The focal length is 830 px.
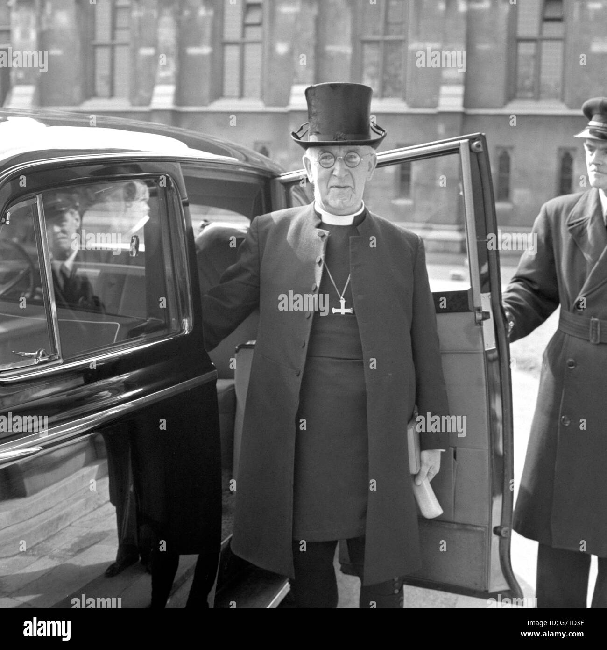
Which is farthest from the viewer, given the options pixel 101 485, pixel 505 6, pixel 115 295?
pixel 505 6

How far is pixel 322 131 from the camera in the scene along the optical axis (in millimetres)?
2842

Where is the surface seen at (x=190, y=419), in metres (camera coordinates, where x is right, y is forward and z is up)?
(-0.38, 2.77, -0.32)

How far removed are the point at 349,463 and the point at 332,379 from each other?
304 millimetres

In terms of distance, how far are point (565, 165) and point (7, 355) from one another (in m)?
22.4

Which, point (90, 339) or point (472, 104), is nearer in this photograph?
point (90, 339)

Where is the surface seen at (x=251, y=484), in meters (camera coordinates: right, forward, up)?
(-0.18, 2.95, -0.57)

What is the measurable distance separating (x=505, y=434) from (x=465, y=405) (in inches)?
7.2

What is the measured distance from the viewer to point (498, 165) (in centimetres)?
2308

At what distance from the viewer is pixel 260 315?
9.87 feet

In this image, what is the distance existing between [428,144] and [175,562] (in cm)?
172

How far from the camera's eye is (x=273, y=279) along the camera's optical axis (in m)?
2.95

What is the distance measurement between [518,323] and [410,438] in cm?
92

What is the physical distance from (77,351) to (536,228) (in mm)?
2160

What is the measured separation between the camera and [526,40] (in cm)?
2300

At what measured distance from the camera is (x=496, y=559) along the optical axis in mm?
3109

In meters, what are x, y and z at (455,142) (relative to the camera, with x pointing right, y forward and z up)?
(0.54, 2.96, 0.65)

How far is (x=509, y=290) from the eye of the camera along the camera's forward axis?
3.68 m

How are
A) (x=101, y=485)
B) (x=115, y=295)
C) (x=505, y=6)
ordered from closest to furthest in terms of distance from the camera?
(x=101, y=485) < (x=115, y=295) < (x=505, y=6)

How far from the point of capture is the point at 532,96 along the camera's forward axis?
75.3 ft

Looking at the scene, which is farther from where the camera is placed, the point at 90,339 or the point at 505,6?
the point at 505,6

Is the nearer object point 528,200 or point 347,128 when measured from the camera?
point 347,128
